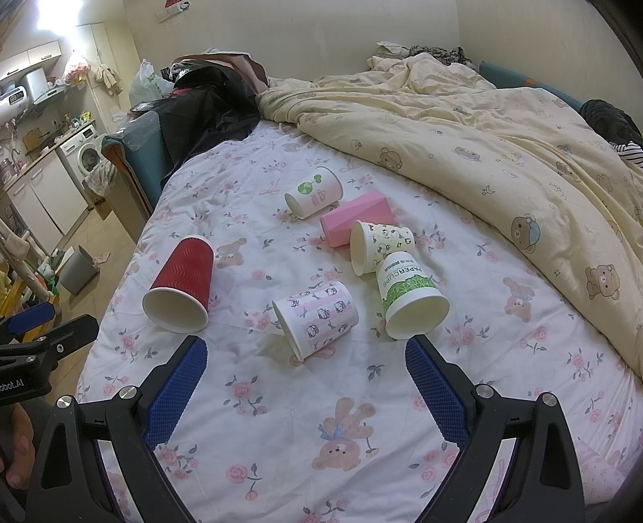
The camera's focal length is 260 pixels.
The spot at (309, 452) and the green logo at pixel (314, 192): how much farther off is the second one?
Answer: Looks like 0.211 meters.
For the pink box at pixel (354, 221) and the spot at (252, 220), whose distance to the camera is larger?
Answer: The spot at (252, 220) is further away.
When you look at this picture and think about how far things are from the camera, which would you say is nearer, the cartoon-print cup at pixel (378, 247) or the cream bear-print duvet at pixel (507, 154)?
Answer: The cartoon-print cup, it seems.
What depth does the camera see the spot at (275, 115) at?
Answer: About 0.796 meters.
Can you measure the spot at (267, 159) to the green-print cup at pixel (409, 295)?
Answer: It's about 0.489 meters.
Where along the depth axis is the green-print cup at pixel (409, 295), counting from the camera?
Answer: 0.237 meters, roughly.
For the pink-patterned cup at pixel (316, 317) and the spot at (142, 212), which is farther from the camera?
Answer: That's the spot at (142, 212).
